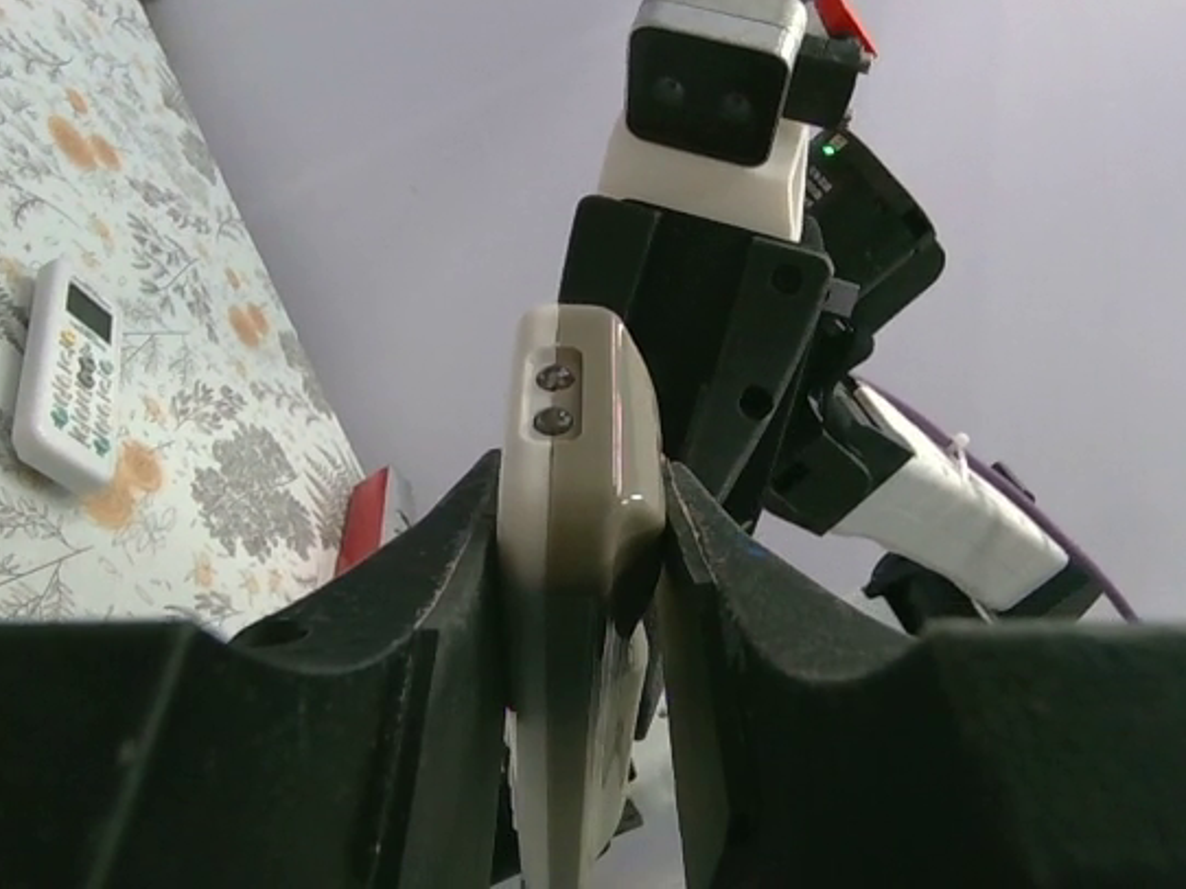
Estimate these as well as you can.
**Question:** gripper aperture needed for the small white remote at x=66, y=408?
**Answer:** approximately 4.6 cm

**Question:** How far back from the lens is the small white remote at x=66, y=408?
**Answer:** approximately 38.7 cm

